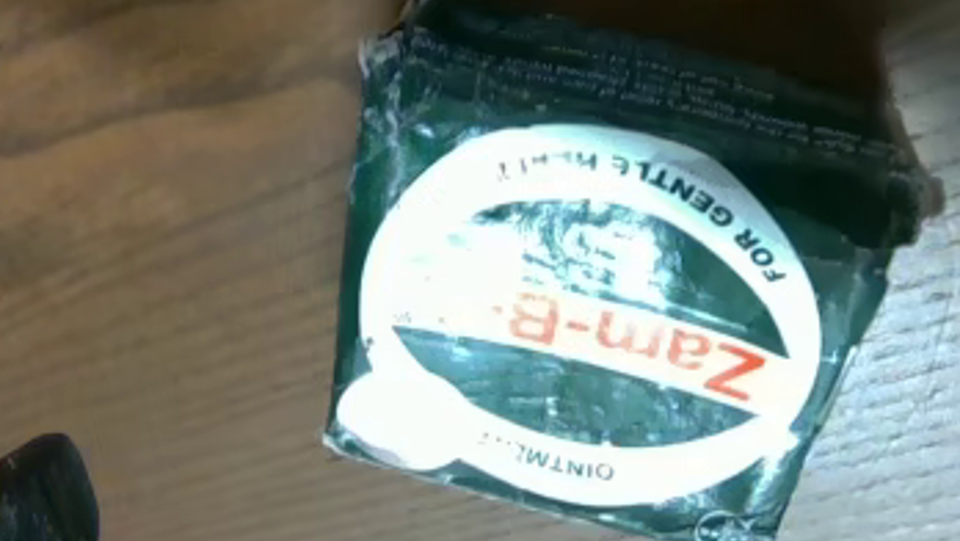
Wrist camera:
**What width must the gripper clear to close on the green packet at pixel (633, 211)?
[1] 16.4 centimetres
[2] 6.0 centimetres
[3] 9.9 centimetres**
[2] 6.0 centimetres

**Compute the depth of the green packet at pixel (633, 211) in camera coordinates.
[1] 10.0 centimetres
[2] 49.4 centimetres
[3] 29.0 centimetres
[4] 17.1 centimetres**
[1] 10.0 centimetres

